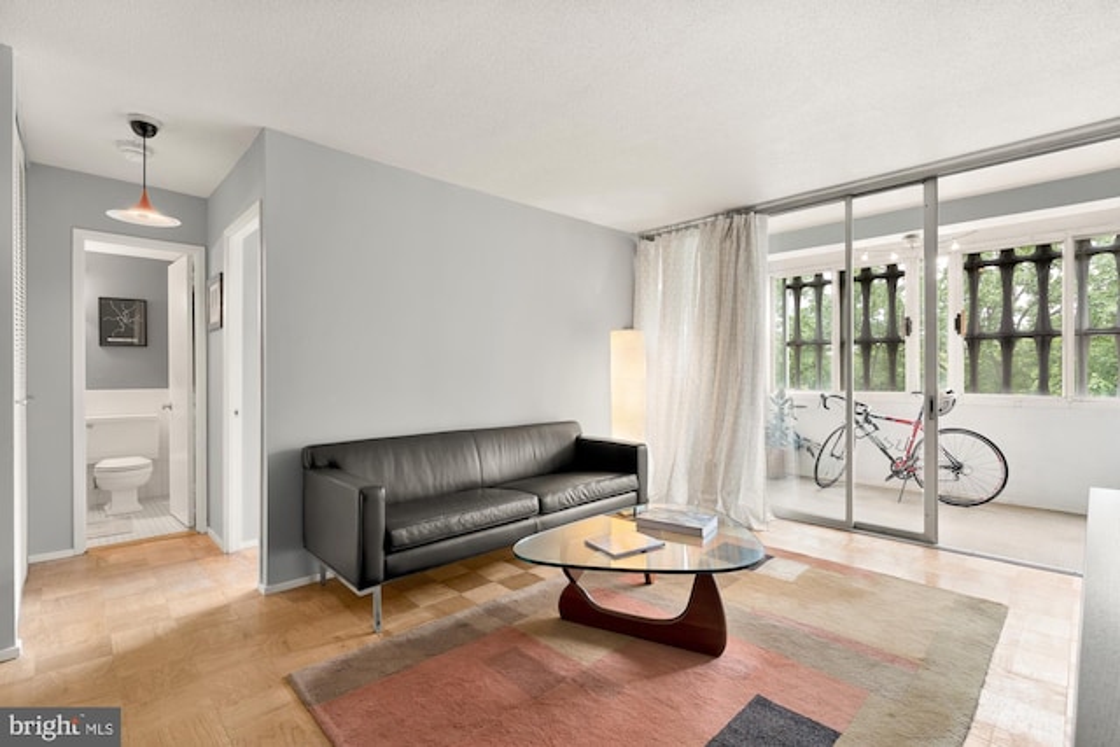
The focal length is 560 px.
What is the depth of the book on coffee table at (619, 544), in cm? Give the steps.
Opposite edges: (593, 550), (662, 540)
True span ≈ 31.7 cm
Span in the image = √((662 - 593)² + (550 - 540)²) = 70 px
Distance from the camera = focal length · true span / span in the image = 560 · 31.7 / 70 = 253.6 cm
